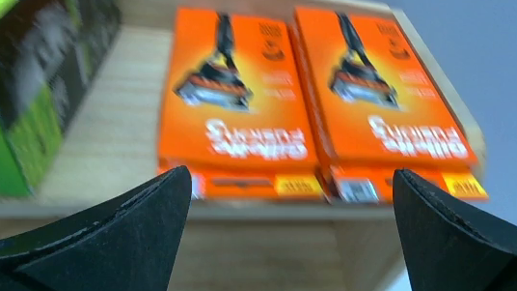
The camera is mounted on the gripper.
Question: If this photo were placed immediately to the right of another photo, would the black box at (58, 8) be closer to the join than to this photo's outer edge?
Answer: yes

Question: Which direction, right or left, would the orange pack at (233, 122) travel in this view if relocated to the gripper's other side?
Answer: right

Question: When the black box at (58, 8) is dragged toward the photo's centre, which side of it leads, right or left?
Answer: right

